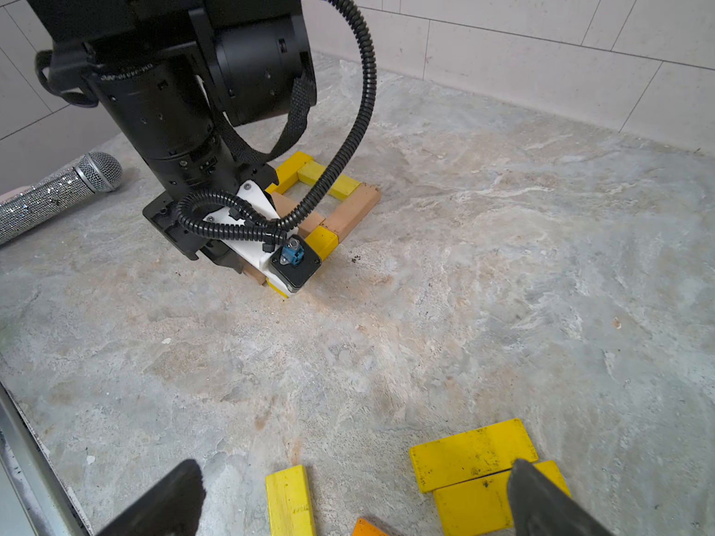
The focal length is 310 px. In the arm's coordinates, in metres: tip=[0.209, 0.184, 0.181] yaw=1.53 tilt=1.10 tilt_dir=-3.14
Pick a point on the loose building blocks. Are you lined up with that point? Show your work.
Loose building blocks: at (471, 453)
Where the gripper would land if it went straight down: (369, 514)
Error right in the picture ≈ 0.080 m
Error up in the picture ≈ 0.036 m
Picture right, in the arm's axes = (cos(yaw), sin(yaw)) = (cos(1.53), sin(1.53)) = (0.041, 0.999)
Picture up, in the arm's axes = (-sin(yaw), cos(yaw)) = (-0.999, 0.041)
Move = error right × picture right + error up × picture up = 0.080 × (0.041, 0.999) + 0.036 × (-0.999, 0.041) = (-0.033, 0.081) m
New position = tip + move = (0.209, 0.184) + (-0.033, 0.081) = (0.176, 0.265) m
Distance to move = √((-0.033)² + 0.081²) = 0.087 m
Lined up (within 0.02 m)? 0.087 ≥ 0.02, so no
